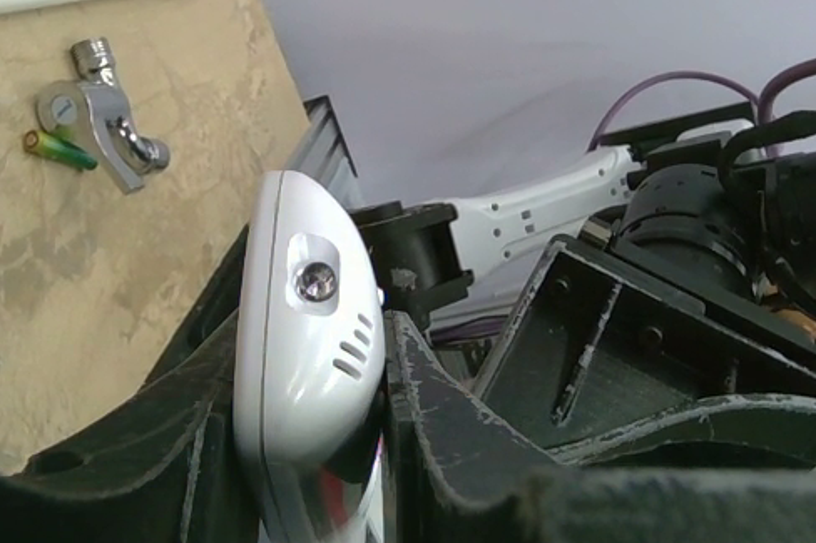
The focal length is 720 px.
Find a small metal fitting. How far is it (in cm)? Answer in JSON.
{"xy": [97, 112], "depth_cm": 36.2}
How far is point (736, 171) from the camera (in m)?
0.30
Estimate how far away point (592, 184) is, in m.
0.55
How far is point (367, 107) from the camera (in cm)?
78.1
